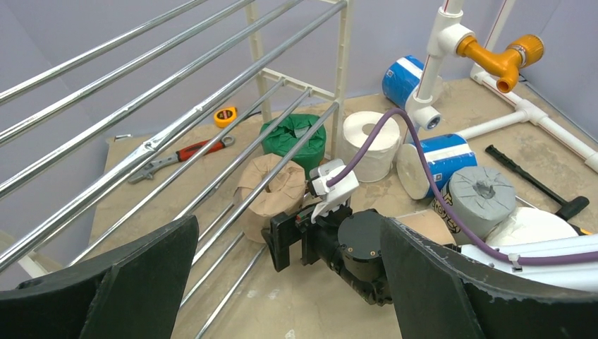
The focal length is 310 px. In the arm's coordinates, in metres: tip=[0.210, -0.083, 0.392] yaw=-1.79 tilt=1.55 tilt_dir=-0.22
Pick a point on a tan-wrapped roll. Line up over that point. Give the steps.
Tan-wrapped roll: pixel (279, 199)
Where the gripper would land: below the picture
Error right in the picture ~ -0.038 m
Error up in the picture ~ 0.189 m
Picture right, in the arm's axes = (cos(yaw), sin(yaw)) = (cos(-1.79), sin(-1.79)) = (-0.217, -0.976)
Picture up, in the arm's axes = (-sin(yaw), cos(yaw)) = (0.976, -0.217)
Move = error right * picture right + error up * picture up = -0.038 * (-0.217, -0.976) + 0.189 * (0.976, -0.217) = (0.193, -0.004) m
Target = tip + move = (0.210, -0.083) + (0.193, -0.004) = (0.403, -0.087) m
Distance to move = sqrt(0.193**2 + (-0.004)**2) = 0.193 m
Already lined up (within 0.02 m)? 0.193 >= 0.02, so no
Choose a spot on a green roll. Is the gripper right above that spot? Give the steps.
Green roll: pixel (289, 131)
Where the gripper would land: below the picture
Error right in the picture ~ -0.025 m
Error up in the picture ~ 0.320 m
Picture right, in the arm's axes = (cos(yaw), sin(yaw)) = (cos(-1.79), sin(-1.79)) = (-0.217, -0.976)
Picture up, in the arm's axes = (-sin(yaw), cos(yaw)) = (0.976, -0.217)
Move = error right * picture right + error up * picture up = -0.025 * (-0.217, -0.976) + 0.320 * (0.976, -0.217) = (0.318, -0.045) m
Target = tip + move = (0.210, -0.083) + (0.318, -0.045) = (0.528, -0.128) m
Distance to move = sqrt(0.318**2 + (-0.045)**2) = 0.321 m
Lined up (within 0.02 m)? 0.321 >= 0.02, so no
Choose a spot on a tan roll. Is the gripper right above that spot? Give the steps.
Tan roll: pixel (424, 222)
Where the gripper would land: below the picture
Error right in the picture ~ 0.186 m
Error up in the picture ~ 0.168 m
Picture right, in the arm's axes = (cos(yaw), sin(yaw)) = (cos(-1.79), sin(-1.79)) = (-0.217, -0.976)
Picture up, in the arm's axes = (-sin(yaw), cos(yaw)) = (0.976, -0.217)
Move = error right * picture right + error up * picture up = 0.186 * (-0.217, -0.976) + 0.168 * (0.976, -0.217) = (0.124, -0.218) m
Target = tip + move = (0.210, -0.083) + (0.124, -0.218) = (0.334, -0.301) m
Distance to move = sqrt(0.124**2 + (-0.218)**2) = 0.251 m
Lined up (within 0.02 m)? 0.251 >= 0.02, so no
